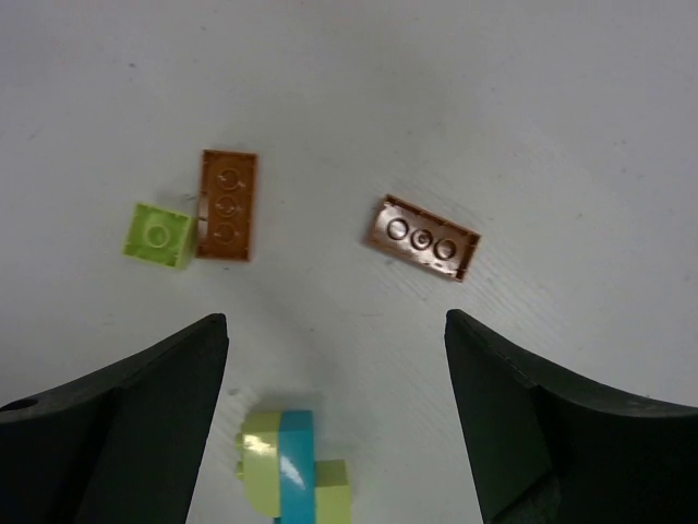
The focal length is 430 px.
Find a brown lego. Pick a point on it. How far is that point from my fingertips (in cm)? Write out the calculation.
Where the fingertips would meet: at (336, 321), depth: about 14.9 cm
Brown lego: at (406, 229), depth: about 26.3 cm
Ahead = object depth - fingertip depth = 26.3 - 14.9 = 11.4 cm
Right of the fingertips: about 3.9 cm
Down from the fingertips: about -4.1 cm
Distance = sqrt(ahead^2 + right^2 + down^2) = sqrt(11.4^2 + 3.9^2 + (-4.1)^2) = 12.7 cm
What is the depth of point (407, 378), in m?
0.271
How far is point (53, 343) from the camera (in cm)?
25.2
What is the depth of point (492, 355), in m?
0.100
